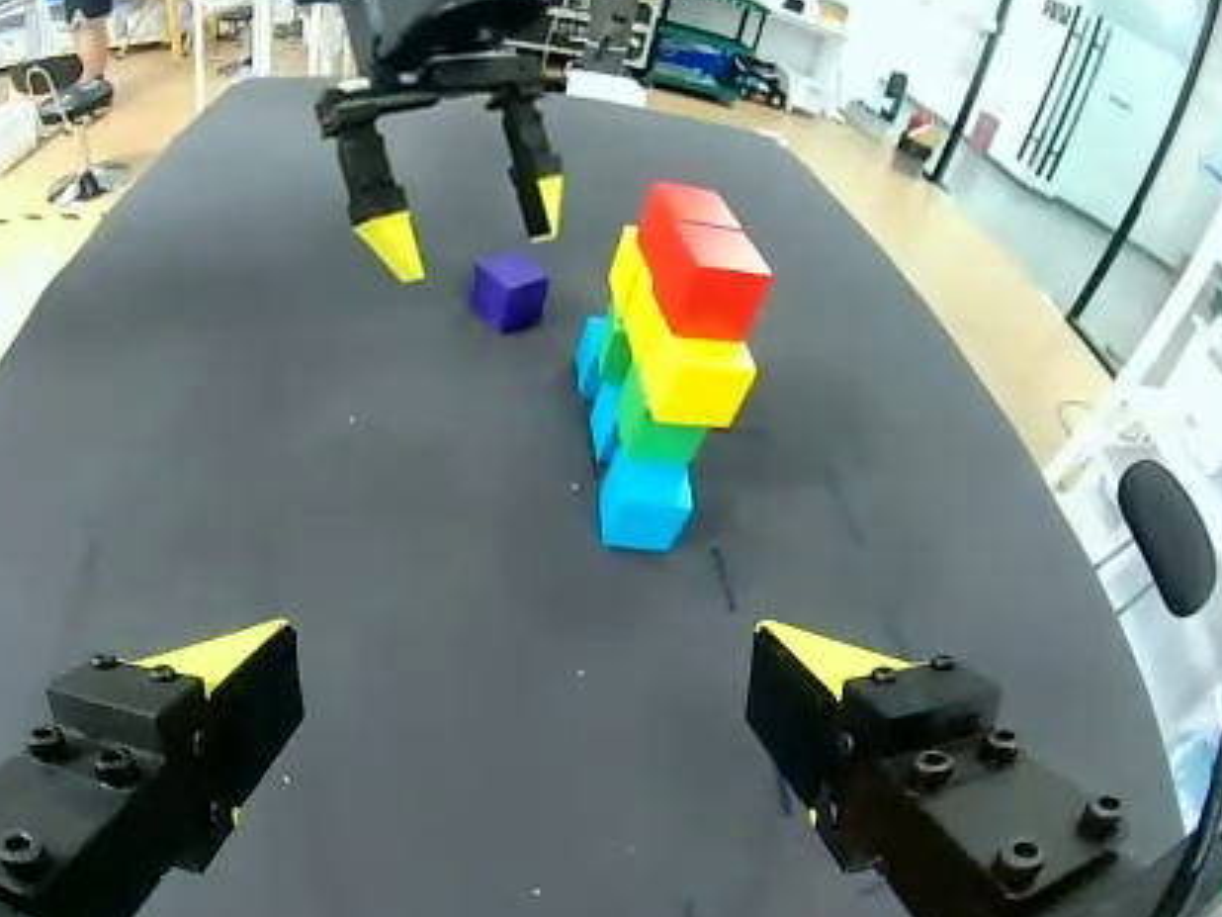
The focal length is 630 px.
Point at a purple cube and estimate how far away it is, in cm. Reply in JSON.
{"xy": [505, 289], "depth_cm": 32.3}
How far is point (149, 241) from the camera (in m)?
0.349
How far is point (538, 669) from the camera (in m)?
0.212
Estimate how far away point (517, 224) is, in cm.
42.8
